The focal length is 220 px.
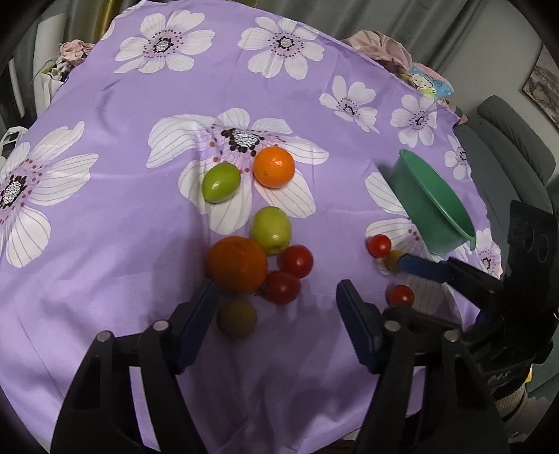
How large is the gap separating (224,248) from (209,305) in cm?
4.9

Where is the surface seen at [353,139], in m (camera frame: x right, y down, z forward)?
(0.160, -0.195, 0.420)

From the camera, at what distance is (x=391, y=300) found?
0.193 m

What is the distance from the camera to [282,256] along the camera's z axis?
17.4 centimetres

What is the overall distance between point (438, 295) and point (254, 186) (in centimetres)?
26.0

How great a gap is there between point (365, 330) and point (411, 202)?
0.265 m

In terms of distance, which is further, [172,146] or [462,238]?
[462,238]

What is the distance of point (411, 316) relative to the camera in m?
0.091

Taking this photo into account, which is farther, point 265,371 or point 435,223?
point 435,223

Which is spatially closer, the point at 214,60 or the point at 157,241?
the point at 157,241

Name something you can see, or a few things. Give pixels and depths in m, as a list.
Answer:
- purple floral cloth (104, 244): 0.128 m
- green bowl (429, 206): 0.243 m
- green fruit (270, 230): 0.165 m
- dull brownish fruit (237, 318): 0.124 m

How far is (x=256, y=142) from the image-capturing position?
0.240 metres

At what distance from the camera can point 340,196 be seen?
0.276 metres

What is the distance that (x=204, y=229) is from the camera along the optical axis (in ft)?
0.536

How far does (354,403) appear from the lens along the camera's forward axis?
121mm

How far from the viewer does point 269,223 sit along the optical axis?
0.168 m

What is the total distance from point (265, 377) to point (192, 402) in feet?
0.173

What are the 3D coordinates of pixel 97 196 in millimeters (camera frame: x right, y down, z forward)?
(-173, -30, 145)
